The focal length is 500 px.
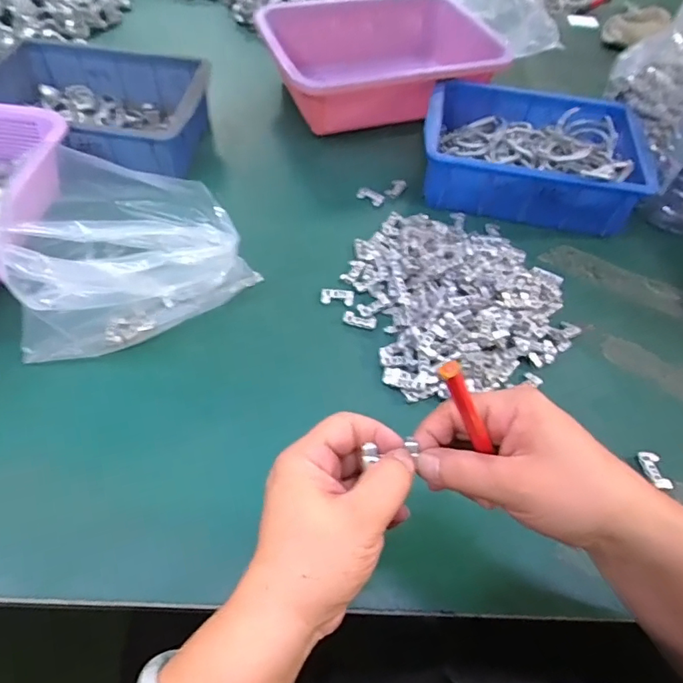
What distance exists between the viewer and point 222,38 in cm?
80.1

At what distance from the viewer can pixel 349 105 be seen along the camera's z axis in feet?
2.00

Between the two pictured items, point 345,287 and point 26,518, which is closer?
point 26,518

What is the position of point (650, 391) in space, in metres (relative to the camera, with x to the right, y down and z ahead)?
(0.278, 0.045, 0.451)

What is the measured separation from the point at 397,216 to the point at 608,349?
0.26 m

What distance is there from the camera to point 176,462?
464 millimetres

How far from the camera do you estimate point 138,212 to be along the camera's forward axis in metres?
0.42

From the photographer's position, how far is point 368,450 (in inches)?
10.61

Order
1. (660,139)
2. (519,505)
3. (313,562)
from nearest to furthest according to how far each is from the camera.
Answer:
(313,562), (519,505), (660,139)

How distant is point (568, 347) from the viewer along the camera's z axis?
46.8cm

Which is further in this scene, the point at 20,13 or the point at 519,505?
the point at 20,13

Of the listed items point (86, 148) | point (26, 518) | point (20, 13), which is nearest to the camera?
point (26, 518)

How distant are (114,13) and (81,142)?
404mm

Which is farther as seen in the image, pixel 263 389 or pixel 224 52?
pixel 224 52

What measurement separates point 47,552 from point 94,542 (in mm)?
34

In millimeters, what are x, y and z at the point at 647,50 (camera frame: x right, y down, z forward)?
(347, -330, 568)

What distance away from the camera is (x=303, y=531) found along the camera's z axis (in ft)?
0.74

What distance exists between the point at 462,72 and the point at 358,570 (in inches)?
24.77

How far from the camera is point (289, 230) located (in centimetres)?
55.6

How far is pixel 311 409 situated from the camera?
18.61 inches

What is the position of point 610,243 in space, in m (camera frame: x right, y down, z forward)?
(0.340, -0.123, 0.634)

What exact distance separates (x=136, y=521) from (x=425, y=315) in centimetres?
31.7

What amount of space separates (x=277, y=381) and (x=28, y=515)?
0.758 feet
